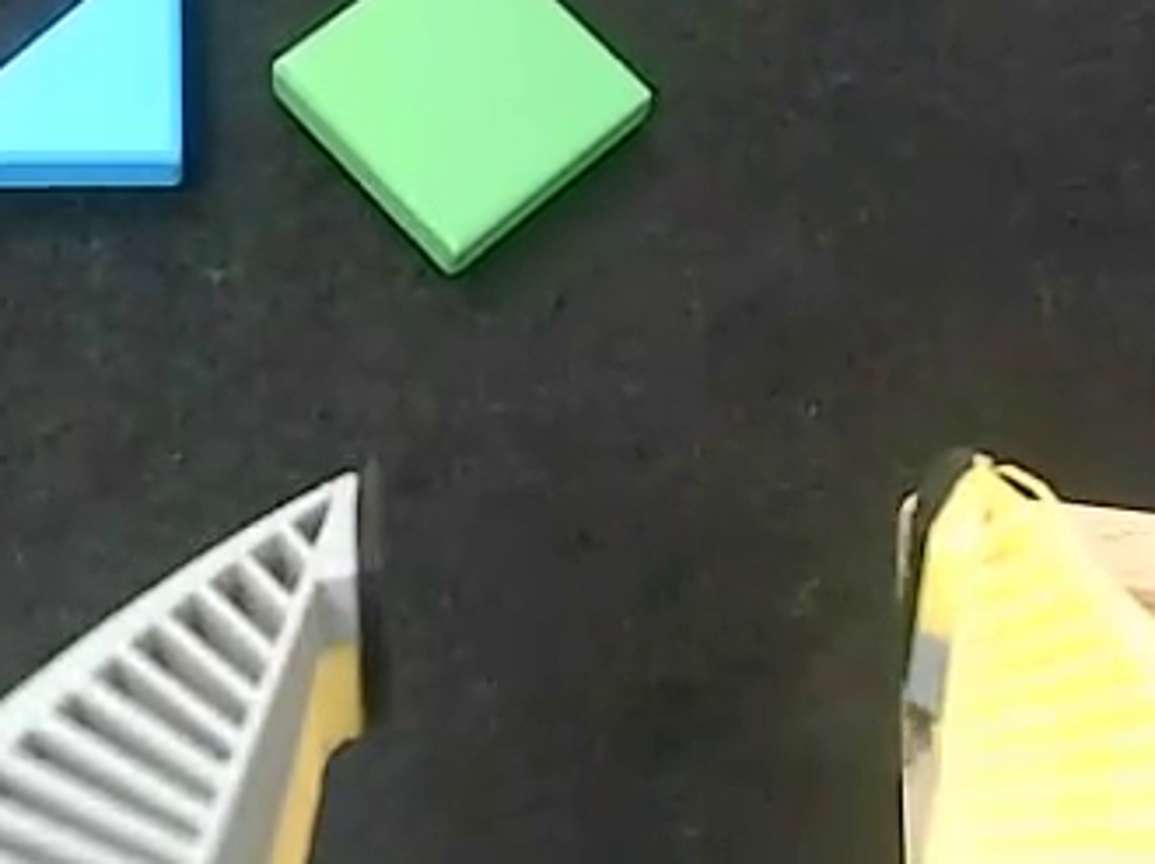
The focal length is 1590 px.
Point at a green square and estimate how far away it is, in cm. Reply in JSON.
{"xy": [456, 89], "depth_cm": 19.9}
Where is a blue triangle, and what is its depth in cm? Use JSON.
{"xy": [71, 89], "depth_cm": 19.5}
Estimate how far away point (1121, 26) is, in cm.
22.2
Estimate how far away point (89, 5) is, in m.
0.199
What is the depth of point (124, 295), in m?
0.194
